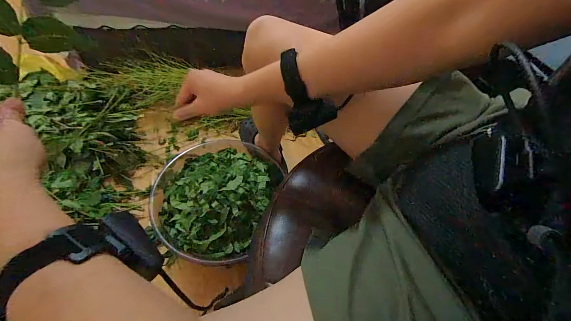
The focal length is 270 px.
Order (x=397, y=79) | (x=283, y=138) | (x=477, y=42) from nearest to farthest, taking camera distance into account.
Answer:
(x=477, y=42)
(x=397, y=79)
(x=283, y=138)

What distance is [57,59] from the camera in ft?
3.047

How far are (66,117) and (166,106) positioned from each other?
0.301m

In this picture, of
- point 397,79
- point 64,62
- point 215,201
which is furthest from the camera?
point 64,62

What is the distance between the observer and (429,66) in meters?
0.302

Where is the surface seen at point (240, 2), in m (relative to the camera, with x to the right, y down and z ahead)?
(-0.171, -0.592, 1.012)

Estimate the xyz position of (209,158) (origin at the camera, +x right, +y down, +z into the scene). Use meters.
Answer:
(-0.218, -0.007, 0.770)

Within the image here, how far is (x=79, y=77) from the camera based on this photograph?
924 millimetres

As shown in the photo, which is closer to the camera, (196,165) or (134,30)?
(196,165)

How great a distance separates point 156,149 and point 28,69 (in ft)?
1.592

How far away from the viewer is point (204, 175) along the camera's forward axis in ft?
2.329

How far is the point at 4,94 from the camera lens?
33.68 inches

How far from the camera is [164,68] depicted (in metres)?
1.021

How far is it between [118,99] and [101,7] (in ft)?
1.044

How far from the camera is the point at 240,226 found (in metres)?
0.660

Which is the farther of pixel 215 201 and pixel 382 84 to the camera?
pixel 215 201

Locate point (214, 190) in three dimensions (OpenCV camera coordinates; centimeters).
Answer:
(-17.2, 7.4, 65.8)

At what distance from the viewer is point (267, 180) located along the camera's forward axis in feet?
2.391

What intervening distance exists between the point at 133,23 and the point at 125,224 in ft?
3.333

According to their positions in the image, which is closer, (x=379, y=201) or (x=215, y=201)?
(x=379, y=201)

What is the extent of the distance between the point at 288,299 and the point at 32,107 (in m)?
1.053

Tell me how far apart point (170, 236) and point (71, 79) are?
0.698m

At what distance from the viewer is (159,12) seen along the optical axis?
3.238ft
